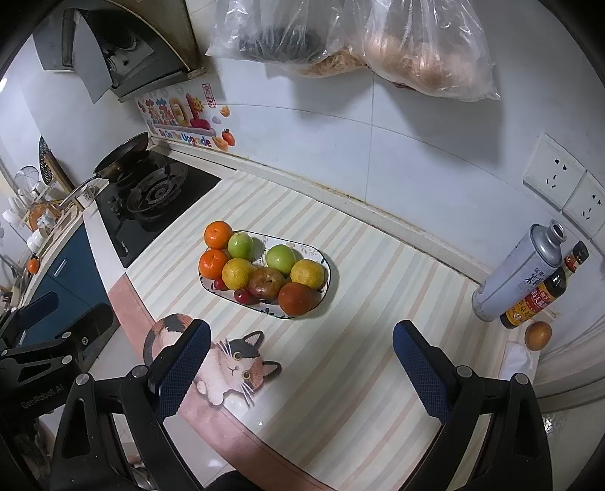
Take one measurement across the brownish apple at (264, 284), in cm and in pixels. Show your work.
Physical size ~ 5.7 cm
Opposite edges: (257, 297), (274, 269)
Size in pixels = sqrt((274 - 257)**2 + (297 - 269)**2) = 33 px
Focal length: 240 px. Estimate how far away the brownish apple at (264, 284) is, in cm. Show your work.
Distance from the camera = focal length * physical size / size in pixels = 240 * 5.7 / 33 = 41.5 cm
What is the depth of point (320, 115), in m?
0.39
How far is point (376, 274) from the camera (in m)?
0.45
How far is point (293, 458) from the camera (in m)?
0.27
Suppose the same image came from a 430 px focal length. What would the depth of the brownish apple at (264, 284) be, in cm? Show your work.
Distance from the camera = focal length * physical size / size in pixels = 430 * 5.7 / 33 = 74.3 cm
